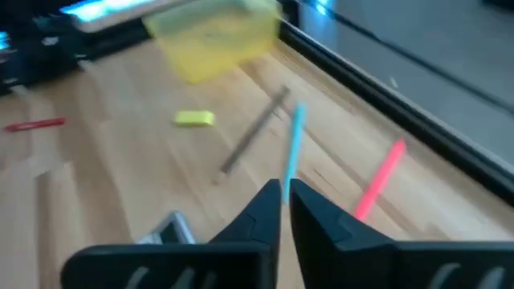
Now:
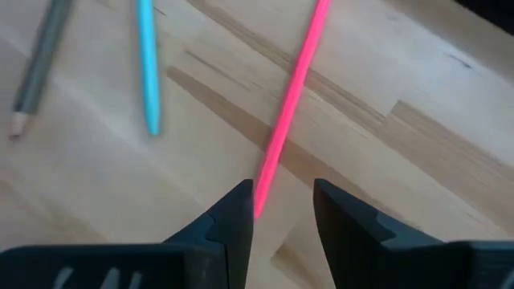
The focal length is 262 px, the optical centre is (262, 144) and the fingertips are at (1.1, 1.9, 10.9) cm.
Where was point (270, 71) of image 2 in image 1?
[353, 187]
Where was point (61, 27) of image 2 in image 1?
[249, 139]
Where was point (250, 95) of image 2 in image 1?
[340, 196]
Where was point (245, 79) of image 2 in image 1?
[339, 188]
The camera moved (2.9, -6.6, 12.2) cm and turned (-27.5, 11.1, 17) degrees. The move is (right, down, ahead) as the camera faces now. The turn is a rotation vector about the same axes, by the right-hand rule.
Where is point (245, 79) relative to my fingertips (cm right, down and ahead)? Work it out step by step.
In image 1: (339, 188)
Lens distortion: small
With the camera's turn undone = (339, 188) rotated by (27.5, -11.1, -17) degrees = (279, 43)
Parallax in y = 43 - 79 = -36 px
Pixels from centre = 43 - 144 = -101 px
Depth = (focal length * move down - pixels from centre * move ahead) / parallax = (262 * (-6.6) - (-101) * 12.2) / (-36) = (-1729.2 - (-1232.2)) / (-36) = -497 / (-36) = 13.8 cm
Right of the camera = (x - centre x) * depth / focal length = (245 - 262) * 13.8 / 262 = -0.9 cm
Down from the camera = (y - centre y) * depth / focal length = (79 - 144) * 13.8 / 262 = -3.4 cm
Offset = (right, down, depth) - fingertips = (-0.9, -3.4, 13.8) - (1.1, 1.9, 10.9) = (-2.0, -5.3, 2.9) cm
Between the fingers? no
